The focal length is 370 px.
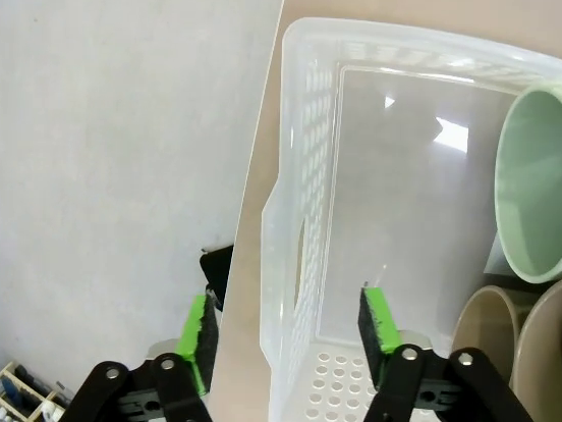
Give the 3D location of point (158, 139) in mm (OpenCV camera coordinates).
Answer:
(-405, -237, 1159)

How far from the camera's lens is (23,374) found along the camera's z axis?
7.319 feet

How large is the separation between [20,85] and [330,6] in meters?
1.655

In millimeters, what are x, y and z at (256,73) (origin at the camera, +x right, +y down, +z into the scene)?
(-69, -382, 981)

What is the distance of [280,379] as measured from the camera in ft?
0.620

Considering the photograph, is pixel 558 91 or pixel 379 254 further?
pixel 379 254

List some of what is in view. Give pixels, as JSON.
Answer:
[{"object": "basket", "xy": [308, 196]}]

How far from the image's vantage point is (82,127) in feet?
4.079

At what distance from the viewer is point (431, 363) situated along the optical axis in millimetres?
108

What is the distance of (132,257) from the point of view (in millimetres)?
1396

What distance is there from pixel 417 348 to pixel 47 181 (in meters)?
1.679

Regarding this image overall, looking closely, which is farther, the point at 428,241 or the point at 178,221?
the point at 178,221

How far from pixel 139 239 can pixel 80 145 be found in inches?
17.27

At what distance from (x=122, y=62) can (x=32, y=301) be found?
5.037ft

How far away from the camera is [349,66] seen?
0.186m

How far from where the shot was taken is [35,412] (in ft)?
6.496

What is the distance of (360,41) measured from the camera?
0.134 meters

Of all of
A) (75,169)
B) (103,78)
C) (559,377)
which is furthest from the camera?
(75,169)
